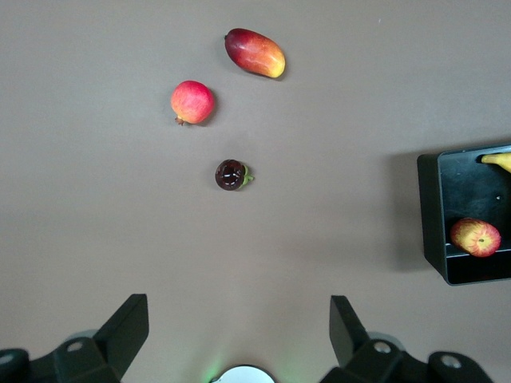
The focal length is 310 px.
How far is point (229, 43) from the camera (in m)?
0.563
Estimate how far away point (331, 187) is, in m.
0.637
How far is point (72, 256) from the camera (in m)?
0.699
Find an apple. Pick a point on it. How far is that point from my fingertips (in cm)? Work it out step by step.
Where the fingertips would meet: at (238, 311), depth ≈ 16.4 cm
Apple: at (476, 237), depth ≈ 53.3 cm
Ahead = object depth - fingertip depth = 53.3 - 16.4 = 36.9 cm
Right of the fingertips ≈ 39.0 cm
Down from the fingertips ≈ 1.2 cm
Straight-line distance = √(ahead² + right² + down²) = √(36.9² + 39.0² + 1.2²) = 53.7 cm
